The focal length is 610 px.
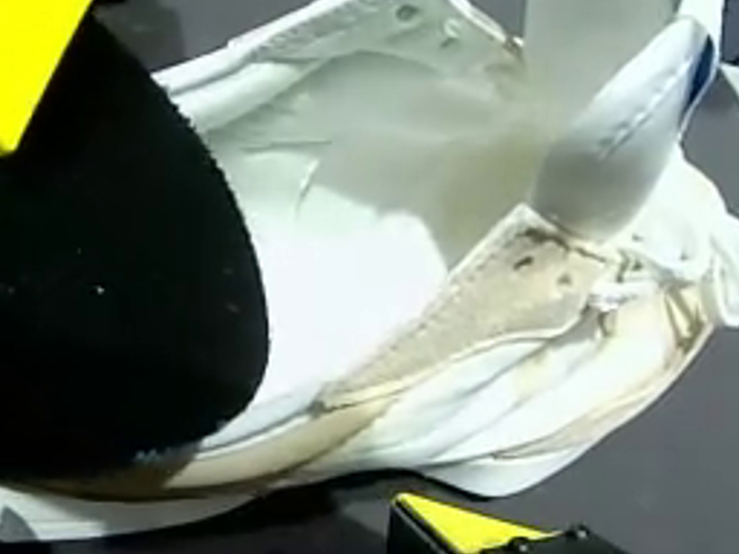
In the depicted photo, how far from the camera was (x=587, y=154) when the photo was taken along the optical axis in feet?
0.264

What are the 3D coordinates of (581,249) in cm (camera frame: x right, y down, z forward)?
(3.9, -0.5, 10.5)

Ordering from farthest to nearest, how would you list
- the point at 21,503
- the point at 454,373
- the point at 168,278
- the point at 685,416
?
the point at 685,416
the point at 21,503
the point at 454,373
the point at 168,278

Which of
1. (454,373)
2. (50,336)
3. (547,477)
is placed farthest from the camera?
(547,477)

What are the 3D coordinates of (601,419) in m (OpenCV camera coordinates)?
(0.072, 0.041, 0.172)

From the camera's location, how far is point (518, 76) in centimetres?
13.6

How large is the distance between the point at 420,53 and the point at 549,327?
62 millimetres

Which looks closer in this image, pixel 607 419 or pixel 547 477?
pixel 607 419

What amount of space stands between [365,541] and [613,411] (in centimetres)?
8.5

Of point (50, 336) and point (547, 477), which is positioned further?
point (547, 477)

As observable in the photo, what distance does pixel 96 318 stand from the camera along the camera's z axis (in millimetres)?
68

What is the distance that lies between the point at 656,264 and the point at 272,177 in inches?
3.77

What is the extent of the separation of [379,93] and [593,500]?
16.1 centimetres

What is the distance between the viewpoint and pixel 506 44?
12.8 centimetres

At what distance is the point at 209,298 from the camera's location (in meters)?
0.096

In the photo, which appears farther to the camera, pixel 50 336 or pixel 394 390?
pixel 394 390

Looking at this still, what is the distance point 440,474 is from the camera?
18.1 cm

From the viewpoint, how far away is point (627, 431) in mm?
221

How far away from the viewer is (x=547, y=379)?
0.148 metres

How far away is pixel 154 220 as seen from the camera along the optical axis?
0.282ft

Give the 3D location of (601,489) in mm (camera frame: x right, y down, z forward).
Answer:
(90, 75, 207)

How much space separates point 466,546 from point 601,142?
64mm

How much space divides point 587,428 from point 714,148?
253 millimetres
